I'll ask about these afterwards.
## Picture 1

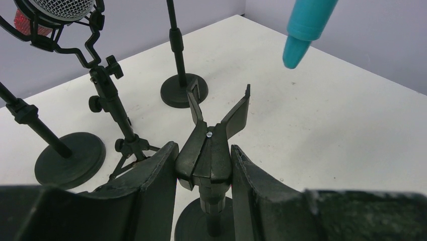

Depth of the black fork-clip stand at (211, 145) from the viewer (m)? 0.136m
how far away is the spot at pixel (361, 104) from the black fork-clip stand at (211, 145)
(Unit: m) 0.466m
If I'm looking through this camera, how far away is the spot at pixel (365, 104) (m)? 0.467m
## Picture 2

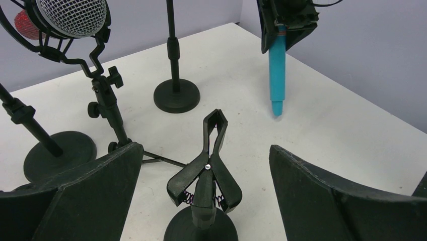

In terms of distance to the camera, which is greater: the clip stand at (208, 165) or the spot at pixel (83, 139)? The spot at pixel (83, 139)
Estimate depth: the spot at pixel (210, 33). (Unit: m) 0.747m
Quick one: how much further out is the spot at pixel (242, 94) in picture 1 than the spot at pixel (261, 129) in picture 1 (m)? 0.069m
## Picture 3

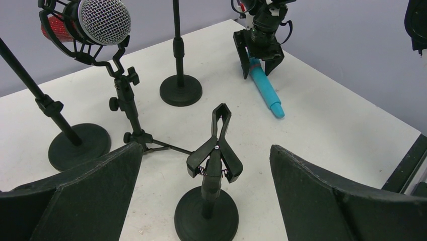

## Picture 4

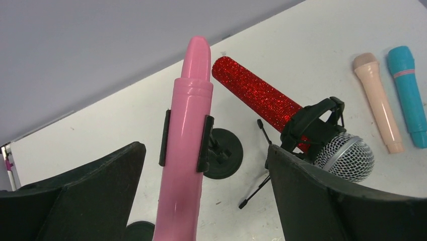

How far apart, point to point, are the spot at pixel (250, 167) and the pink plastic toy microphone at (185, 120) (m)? 0.359m
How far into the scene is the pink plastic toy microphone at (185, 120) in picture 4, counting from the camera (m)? 0.163m
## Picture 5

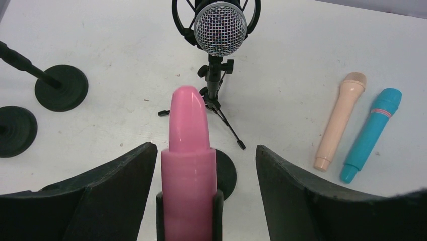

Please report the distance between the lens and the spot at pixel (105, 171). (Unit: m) 0.092m
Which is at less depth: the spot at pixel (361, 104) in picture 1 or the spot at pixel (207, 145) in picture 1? The spot at pixel (207, 145) in picture 1
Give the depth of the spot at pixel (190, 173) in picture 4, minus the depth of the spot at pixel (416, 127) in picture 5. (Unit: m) -0.330m
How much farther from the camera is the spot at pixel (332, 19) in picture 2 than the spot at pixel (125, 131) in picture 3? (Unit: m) 0.110m
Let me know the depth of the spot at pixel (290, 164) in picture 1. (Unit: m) 0.377m
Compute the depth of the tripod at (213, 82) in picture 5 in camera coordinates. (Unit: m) 0.337m
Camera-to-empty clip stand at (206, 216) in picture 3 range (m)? 0.352m
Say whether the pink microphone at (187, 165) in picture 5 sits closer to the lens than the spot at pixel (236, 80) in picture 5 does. Yes
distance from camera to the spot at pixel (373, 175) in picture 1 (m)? 0.357m
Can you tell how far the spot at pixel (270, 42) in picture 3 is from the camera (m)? 0.530m
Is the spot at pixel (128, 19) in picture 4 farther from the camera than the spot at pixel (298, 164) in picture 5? No
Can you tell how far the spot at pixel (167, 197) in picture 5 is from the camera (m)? 0.115m
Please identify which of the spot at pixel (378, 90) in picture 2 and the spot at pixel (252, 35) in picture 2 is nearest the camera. The spot at pixel (378, 90) in picture 2
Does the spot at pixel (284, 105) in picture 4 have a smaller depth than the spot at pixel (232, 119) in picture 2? Yes
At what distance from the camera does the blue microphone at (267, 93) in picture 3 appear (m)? 0.551m
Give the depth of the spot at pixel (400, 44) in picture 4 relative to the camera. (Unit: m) 0.542m
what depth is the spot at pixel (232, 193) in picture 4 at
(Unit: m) 0.478m
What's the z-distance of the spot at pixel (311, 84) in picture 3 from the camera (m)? 0.628m
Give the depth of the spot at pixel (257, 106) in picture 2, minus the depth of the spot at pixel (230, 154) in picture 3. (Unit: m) 0.324m
